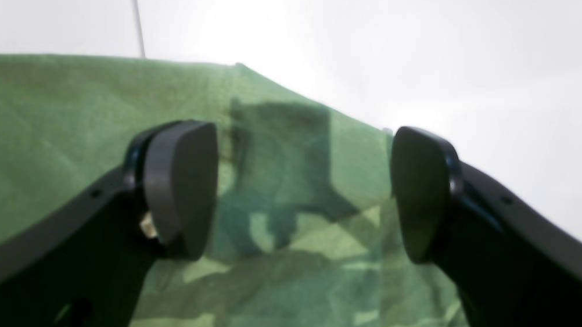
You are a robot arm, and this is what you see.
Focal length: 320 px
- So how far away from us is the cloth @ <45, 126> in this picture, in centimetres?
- 11.7 centimeters
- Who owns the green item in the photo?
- Can't tell from the photo.
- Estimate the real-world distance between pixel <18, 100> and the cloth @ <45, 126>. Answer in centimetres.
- 1.1 centimeters
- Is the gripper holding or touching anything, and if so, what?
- The gripper's fingers seem to be at the green cloth, but it isn't clear whether they're gripping it.
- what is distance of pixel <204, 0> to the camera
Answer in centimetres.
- 10.7 centimeters
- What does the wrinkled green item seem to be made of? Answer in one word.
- Fabric
